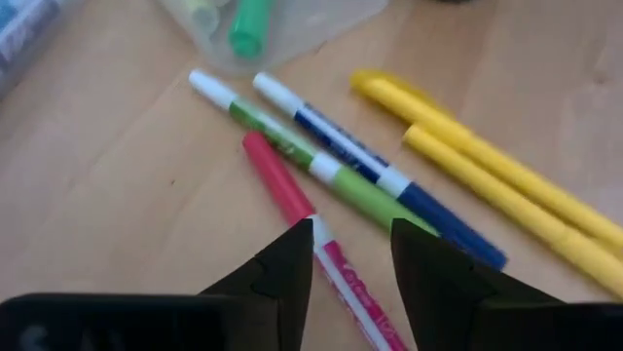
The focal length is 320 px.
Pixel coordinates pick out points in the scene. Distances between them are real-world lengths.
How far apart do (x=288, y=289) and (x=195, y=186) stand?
87mm

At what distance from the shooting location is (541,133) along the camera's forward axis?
16.1cm

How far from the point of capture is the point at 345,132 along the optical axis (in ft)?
0.48

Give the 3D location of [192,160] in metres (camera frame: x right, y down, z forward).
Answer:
(-0.056, -0.008, 0.144)

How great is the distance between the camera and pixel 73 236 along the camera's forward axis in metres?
0.13

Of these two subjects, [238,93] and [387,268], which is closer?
[387,268]

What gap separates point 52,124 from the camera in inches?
5.88

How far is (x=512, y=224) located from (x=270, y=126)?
0.12 meters

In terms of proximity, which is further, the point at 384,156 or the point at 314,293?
the point at 384,156

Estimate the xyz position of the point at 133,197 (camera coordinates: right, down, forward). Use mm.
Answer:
(-78, 8, 135)

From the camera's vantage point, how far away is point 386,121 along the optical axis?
158 millimetres

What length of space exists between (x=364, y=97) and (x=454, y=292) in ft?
0.40

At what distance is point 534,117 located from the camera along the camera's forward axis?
0.543 ft

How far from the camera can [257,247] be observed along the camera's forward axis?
12.9 centimetres

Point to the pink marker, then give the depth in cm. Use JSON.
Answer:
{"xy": [291, 199], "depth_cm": 13.0}

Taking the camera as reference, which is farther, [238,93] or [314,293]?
[238,93]

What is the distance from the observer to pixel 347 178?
13.3cm

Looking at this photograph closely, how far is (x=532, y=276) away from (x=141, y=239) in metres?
0.16
